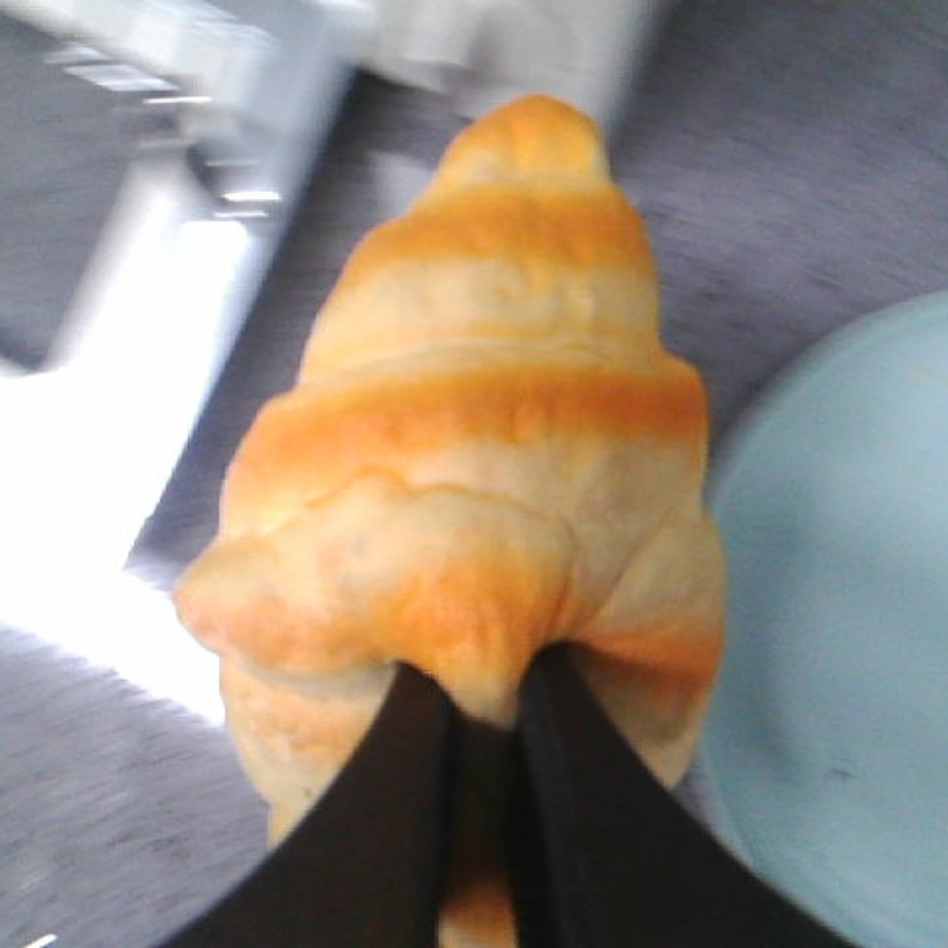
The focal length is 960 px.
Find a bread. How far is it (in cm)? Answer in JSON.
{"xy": [469, 492], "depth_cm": 10.3}
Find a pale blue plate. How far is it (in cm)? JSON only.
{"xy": [911, 761], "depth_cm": 27.9}
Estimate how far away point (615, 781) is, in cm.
8.2
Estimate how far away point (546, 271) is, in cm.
11.4
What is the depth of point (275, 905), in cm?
6.5
